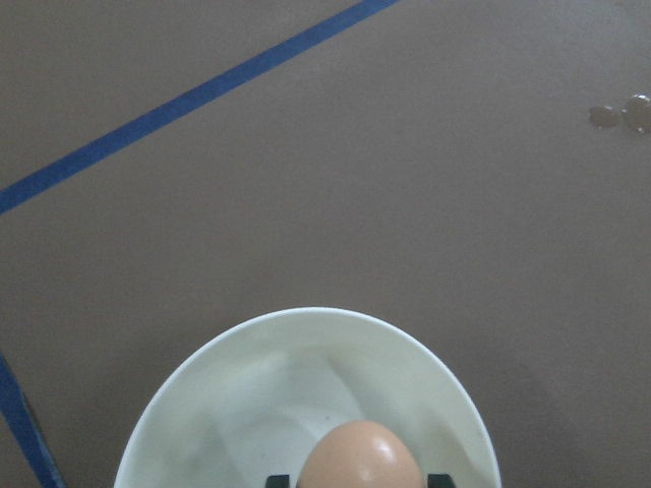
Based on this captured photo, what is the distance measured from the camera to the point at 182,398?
6.17 inches

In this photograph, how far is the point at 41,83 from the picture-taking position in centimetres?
21.9

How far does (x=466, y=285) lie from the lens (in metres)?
0.216

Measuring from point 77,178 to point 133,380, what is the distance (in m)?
0.092

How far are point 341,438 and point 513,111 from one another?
0.184 m

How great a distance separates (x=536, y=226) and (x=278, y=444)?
0.154 m

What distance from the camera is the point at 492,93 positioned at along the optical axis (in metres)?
0.246

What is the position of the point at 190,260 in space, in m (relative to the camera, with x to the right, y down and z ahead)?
(-0.058, 0.006, 0.204)

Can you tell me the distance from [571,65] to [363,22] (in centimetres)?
11.6

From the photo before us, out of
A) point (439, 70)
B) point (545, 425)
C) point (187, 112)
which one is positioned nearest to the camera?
point (545, 425)

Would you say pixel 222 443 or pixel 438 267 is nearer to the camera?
pixel 222 443

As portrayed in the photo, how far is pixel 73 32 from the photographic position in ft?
0.748

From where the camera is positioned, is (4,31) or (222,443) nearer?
(222,443)

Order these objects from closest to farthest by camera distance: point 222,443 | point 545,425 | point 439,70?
point 222,443
point 545,425
point 439,70

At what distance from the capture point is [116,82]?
0.223m

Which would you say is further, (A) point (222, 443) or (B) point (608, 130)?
(B) point (608, 130)

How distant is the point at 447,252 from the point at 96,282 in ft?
0.504

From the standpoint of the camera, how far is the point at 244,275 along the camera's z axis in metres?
0.205

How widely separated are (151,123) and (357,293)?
0.123 m

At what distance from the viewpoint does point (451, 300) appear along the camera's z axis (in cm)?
21.3

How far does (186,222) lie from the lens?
0.685ft

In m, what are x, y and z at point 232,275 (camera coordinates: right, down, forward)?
(-0.040, 0.012, 0.205)

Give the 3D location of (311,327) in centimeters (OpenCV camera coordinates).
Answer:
(-0.5, 2.9, 17.0)
